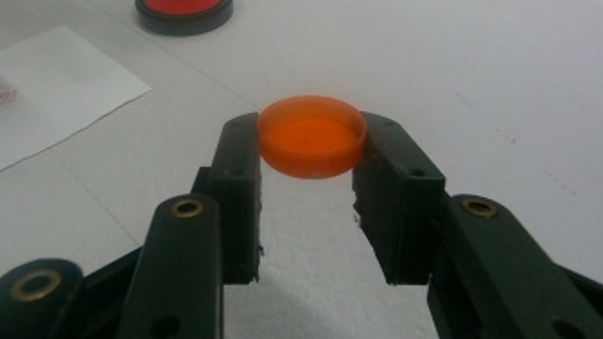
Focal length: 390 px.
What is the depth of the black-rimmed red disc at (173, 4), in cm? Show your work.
Actual span ≈ 6.7 cm
Opposite edges: (135, 4), (232, 4)
Span in the image = 232 − 135 = 97 px
Depth = focal length × actual span / span in the image = 390 × 6.7 / 97 = 26.9 cm
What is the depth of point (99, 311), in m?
0.062
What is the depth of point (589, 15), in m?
0.286
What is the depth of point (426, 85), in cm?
23.0
